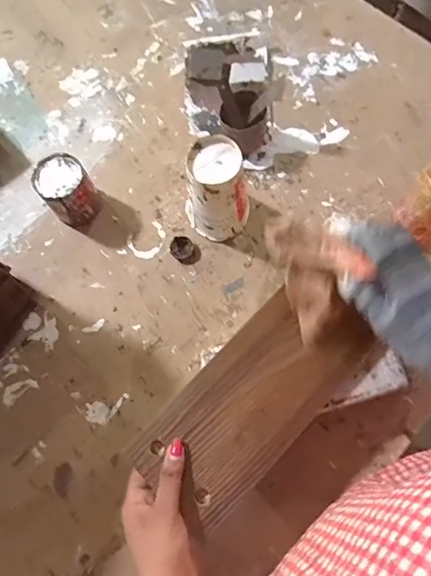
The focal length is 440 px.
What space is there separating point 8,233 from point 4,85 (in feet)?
0.834

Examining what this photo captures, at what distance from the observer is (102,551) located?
0.474 meters

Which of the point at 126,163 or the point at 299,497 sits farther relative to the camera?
the point at 126,163

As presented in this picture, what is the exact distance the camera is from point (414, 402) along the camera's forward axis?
20.00 inches

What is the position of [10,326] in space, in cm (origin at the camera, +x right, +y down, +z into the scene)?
(-26.0, 4.8, 55.6)

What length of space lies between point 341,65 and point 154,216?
36.4 cm

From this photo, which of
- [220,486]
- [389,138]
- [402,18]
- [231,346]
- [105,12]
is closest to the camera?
[220,486]

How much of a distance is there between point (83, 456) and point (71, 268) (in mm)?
237

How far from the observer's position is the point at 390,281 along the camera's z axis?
378 millimetres

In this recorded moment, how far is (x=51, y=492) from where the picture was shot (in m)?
0.495

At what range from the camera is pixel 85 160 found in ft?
2.076

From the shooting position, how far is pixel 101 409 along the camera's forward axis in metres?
0.523

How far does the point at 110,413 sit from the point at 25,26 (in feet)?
2.064

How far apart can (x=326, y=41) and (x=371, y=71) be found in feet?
0.275

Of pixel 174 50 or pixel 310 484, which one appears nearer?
pixel 310 484

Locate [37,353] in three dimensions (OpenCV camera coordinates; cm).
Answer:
(-22.3, 8.2, 54.8)

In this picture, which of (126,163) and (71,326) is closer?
(71,326)

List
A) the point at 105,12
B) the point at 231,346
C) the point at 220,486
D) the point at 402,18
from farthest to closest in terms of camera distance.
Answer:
1. the point at 402,18
2. the point at 105,12
3. the point at 231,346
4. the point at 220,486

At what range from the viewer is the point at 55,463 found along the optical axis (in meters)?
0.507

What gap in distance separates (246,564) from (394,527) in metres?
0.303

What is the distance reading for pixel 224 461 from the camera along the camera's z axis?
0.430 meters

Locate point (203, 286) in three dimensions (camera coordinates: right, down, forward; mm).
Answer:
(-16, -1, 567)

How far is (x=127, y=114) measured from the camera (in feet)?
2.139
